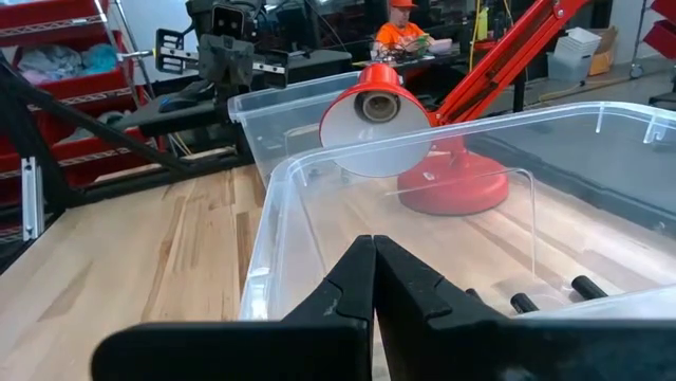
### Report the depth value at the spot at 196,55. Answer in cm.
48.1

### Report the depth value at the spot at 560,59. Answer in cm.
299.7

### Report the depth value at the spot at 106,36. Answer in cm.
204.4

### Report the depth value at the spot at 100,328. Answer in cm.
31.2

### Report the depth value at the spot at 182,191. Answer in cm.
56.8

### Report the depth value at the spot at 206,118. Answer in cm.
64.3

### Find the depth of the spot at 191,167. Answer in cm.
62.0

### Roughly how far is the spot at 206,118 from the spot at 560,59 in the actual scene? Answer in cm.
335.9

